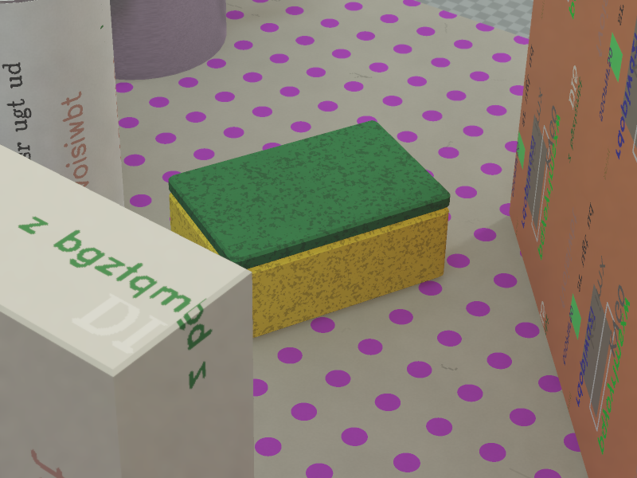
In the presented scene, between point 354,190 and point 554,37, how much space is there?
0.092 metres

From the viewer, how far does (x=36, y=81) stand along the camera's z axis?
534 millimetres

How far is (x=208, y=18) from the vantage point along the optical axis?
2.308ft

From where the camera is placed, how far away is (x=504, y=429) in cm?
52.5

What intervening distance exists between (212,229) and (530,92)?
0.130m

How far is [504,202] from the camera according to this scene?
630 millimetres

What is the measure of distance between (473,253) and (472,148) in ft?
0.242

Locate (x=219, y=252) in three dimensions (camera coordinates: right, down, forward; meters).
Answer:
(-0.035, 0.005, 0.542)

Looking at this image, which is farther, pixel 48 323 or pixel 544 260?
pixel 544 260

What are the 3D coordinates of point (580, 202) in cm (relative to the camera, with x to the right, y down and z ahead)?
(8.5, -1.2, 50.4)

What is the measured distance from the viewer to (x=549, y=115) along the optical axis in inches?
21.49

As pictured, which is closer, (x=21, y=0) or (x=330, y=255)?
(x=21, y=0)

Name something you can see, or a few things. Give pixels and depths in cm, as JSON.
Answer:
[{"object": "sponge", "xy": [318, 221], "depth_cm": 55.1}]

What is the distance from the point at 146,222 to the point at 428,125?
0.379 meters

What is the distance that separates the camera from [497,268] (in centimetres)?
59.5

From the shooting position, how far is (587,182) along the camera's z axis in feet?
1.623

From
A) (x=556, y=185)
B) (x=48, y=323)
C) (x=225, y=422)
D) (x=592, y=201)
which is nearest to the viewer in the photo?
(x=48, y=323)

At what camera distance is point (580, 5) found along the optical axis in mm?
496
